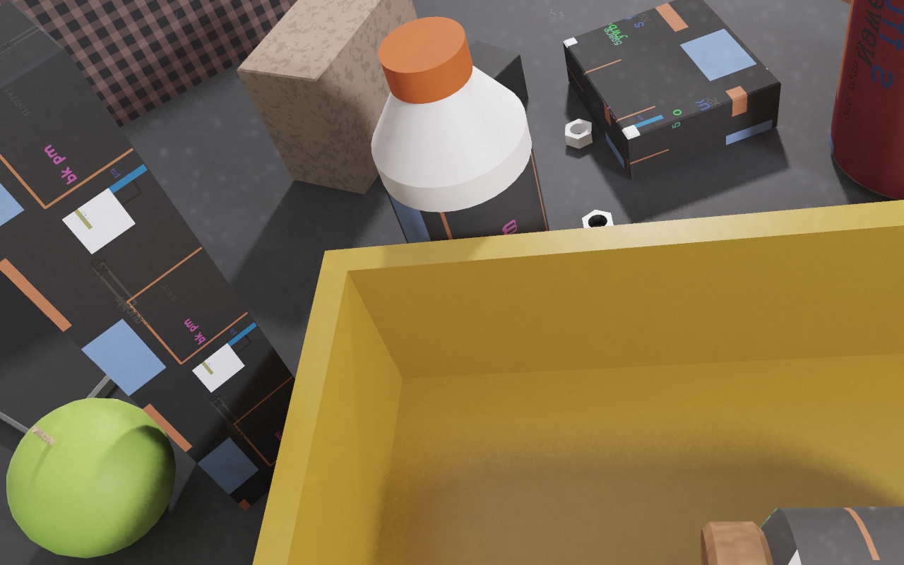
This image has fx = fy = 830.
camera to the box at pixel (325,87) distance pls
15 inches.
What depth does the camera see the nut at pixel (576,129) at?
16 inches.
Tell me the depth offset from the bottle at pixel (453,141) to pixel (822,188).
3 inches.
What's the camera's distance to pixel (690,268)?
11 inches.
